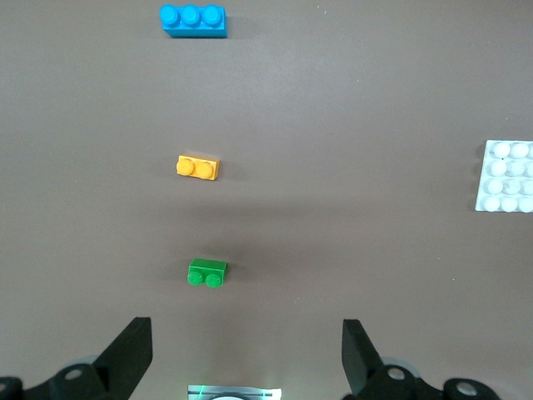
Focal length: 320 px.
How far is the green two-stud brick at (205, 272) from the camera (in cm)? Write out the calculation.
True span: about 6.3 cm
Edge pixels: (189, 270), (224, 275)
Span in the image = sqrt((224 - 189)^2 + (275 - 270)^2) = 35 px
Depth = focal length * true span / span in the image = 320 * 6.3 / 35 = 57.6 cm
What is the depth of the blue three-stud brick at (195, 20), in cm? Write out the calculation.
True span: about 9.6 cm
Edge pixels: (161, 20), (226, 20)
Span in the image = 226 - 161 = 65 px
Depth = focal length * true span / span in the image = 320 * 9.6 / 65 = 47.3 cm
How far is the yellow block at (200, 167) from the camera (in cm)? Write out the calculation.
True span: about 6.8 cm
Edge pixels: (177, 163), (218, 170)
Span in the image = sqrt((218 - 177)^2 + (170 - 163)^2) = 42 px
Depth = focal length * true span / span in the image = 320 * 6.8 / 42 = 51.8 cm
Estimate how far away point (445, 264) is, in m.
0.615
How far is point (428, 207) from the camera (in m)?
0.590
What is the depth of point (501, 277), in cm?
62.1
